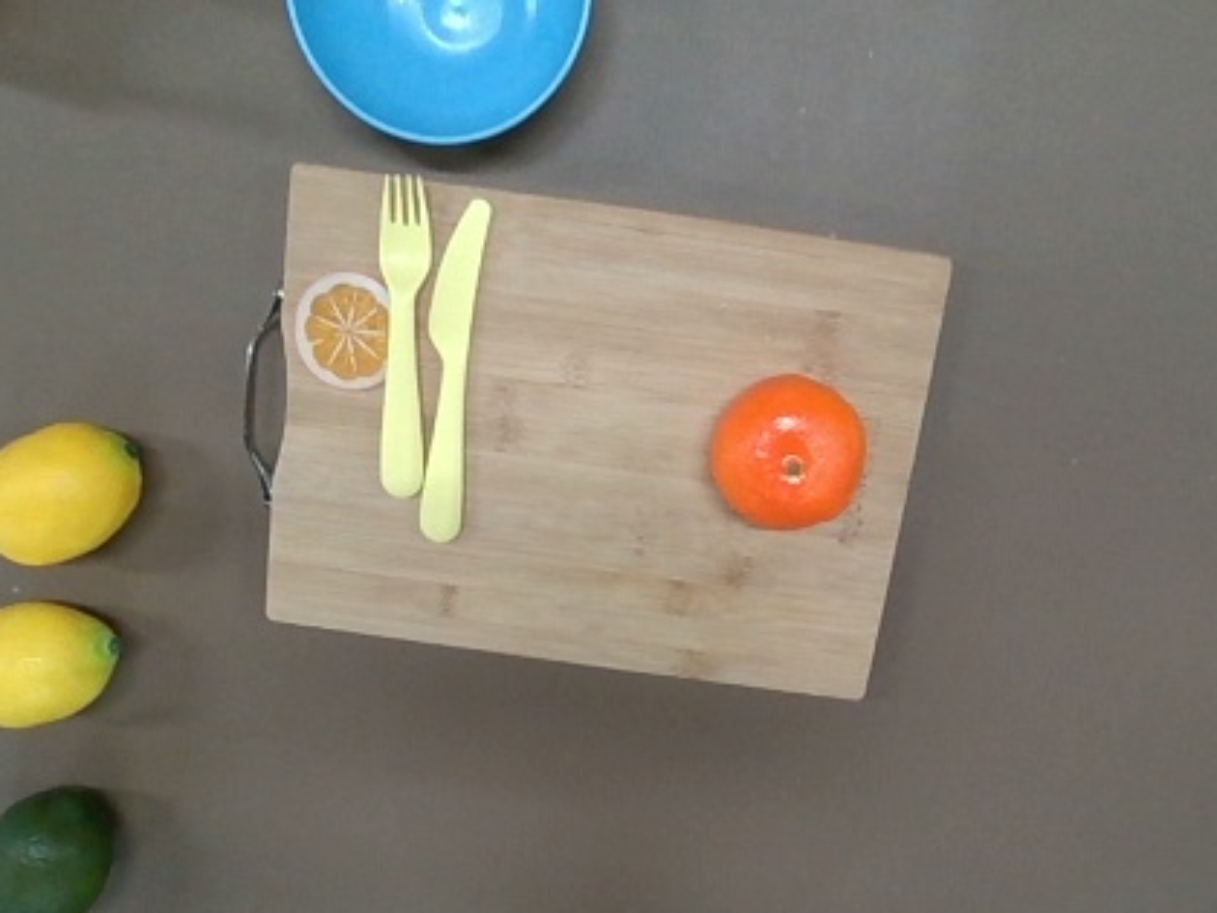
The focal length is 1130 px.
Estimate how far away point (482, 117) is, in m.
0.525
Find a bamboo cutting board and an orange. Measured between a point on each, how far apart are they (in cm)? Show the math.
Bamboo cutting board: pixel (624, 326), depth ≈ 56.4 cm
Orange: pixel (789, 436), depth ≈ 52.2 cm
Difference in the image plane ≈ 9.7 cm
Depth difference = 56.4 - 52.2 = 4.2 cm
Total distance = √(difference in the image plane² + depth difference²) = √(9.7² + 4.2²) = 10.6 cm
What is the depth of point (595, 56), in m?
0.544
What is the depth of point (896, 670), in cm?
62.2
